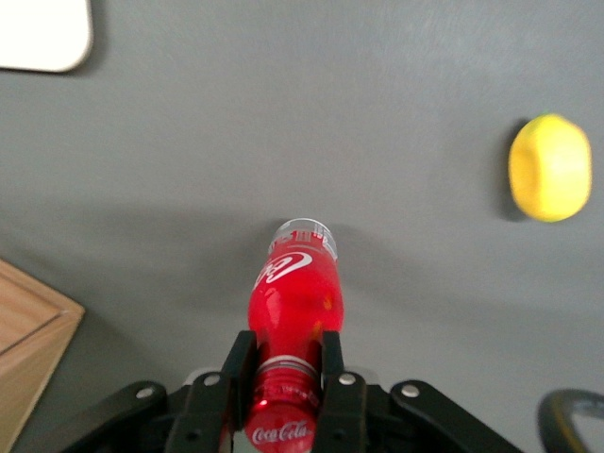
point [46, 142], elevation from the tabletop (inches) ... 0.0
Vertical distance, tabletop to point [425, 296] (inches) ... 0.0
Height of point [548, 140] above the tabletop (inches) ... 1.5
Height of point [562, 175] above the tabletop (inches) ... 1.9
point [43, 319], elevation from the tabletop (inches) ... 1.5
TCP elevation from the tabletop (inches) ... 7.5
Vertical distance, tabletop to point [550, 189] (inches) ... 1.8
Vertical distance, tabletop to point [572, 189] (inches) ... 1.9
